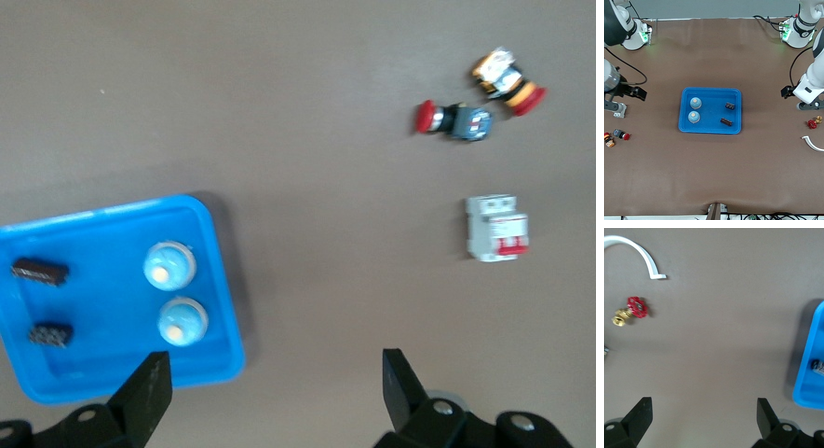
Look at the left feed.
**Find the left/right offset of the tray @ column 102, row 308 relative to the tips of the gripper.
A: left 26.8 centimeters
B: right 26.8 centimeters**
A

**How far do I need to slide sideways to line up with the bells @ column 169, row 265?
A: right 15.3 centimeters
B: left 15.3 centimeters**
B

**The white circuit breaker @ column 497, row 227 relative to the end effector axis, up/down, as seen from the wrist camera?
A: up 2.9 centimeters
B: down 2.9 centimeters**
A

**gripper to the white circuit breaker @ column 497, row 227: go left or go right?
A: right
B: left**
A

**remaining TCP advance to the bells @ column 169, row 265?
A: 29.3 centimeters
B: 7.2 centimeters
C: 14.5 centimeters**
A

